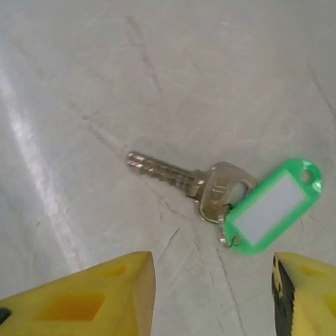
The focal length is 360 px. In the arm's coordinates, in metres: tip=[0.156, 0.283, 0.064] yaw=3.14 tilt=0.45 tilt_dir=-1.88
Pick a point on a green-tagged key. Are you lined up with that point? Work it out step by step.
Green-tagged key: pixel (214, 187)
Where the gripper would land: (194, 219)
Gap right in the picture ≈ 0.008 m
Gap up in the picture ≈ 0.013 m
Picture right, in the arm's axes = (cos(yaw), sin(yaw)) = (cos(3.14), sin(3.14)) = (-1.000, 0.002)
Picture up, in the arm's axes = (-sin(yaw), cos(yaw)) = (-0.002, -1.000)
Move = gap right × picture right + gap up × picture up = 0.008 × (-1.000, 0.002) + 0.013 × (-0.002, -1.000) = (-0.008, -0.013) m
Goal = tip + move = (0.156, 0.283) + (-0.008, -0.013) = (0.148, 0.270) m
Distance to move = √((-0.008)² + (-0.013)²) = 0.015 m
Lined up (within 0.02 m)? 0.015 < 0.02, so yes
